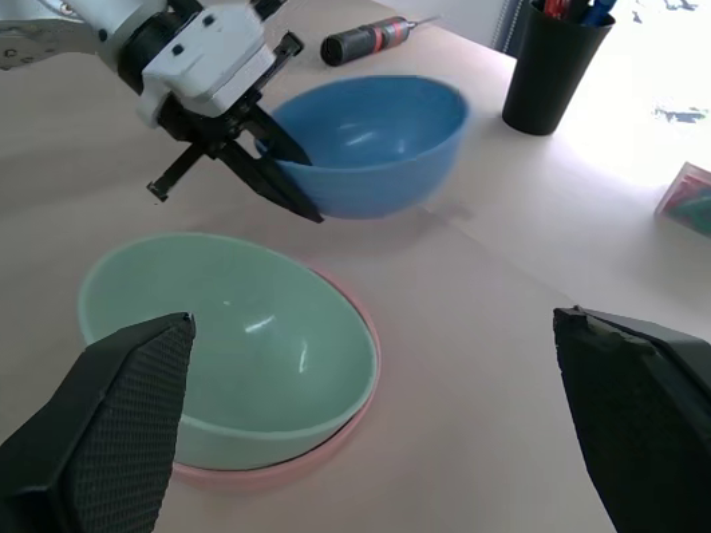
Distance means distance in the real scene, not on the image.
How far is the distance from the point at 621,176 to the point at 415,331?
0.314m

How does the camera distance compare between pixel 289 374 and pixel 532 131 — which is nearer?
pixel 289 374

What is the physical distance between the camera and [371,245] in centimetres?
39.3

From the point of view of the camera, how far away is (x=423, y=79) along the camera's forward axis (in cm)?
38.0

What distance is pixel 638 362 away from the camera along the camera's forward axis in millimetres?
75

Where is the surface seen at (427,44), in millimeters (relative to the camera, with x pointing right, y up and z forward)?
(97, 298, 715)

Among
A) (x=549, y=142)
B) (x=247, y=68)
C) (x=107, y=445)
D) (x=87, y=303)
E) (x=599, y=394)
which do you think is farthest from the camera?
(x=549, y=142)

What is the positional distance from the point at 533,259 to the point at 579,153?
0.639 feet

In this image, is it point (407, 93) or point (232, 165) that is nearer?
point (232, 165)

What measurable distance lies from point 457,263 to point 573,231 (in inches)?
4.79

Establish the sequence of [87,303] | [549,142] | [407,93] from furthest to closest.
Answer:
[549,142]
[407,93]
[87,303]

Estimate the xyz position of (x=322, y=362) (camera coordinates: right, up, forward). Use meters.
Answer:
(-0.018, -0.052, 0.286)

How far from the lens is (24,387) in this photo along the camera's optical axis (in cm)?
27.1

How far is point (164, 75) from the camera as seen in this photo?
0.257 meters

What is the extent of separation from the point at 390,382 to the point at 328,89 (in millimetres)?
216

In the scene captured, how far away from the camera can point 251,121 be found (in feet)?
0.979

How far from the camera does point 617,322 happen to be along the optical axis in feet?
0.291

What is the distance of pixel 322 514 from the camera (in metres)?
0.248

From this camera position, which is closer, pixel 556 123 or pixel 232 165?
pixel 232 165

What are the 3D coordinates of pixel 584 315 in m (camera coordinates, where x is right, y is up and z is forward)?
(0.040, -0.009, 0.095)

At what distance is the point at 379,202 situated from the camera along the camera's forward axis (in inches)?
12.73

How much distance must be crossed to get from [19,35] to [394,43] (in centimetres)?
49.6

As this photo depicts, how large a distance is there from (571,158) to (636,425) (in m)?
0.509
